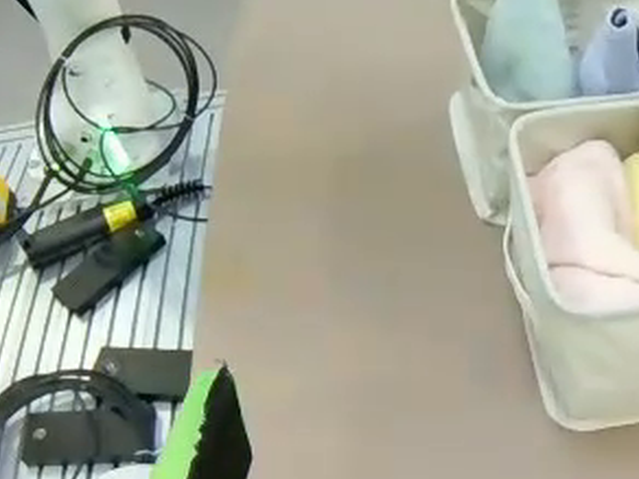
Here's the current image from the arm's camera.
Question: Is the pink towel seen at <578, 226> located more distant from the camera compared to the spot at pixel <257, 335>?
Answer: no

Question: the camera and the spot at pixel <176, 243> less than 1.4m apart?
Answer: yes

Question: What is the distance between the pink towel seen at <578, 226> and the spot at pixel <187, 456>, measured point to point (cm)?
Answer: Just about 49.8cm.

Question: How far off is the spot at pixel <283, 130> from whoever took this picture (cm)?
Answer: It's roughly 88.2cm from the lens.

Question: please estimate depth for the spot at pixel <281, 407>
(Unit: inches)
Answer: The spot at pixel <281, 407> sits about 24.4in away.

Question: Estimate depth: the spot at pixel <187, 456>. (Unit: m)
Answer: The spot at pixel <187, 456> sits about 0.120m away.

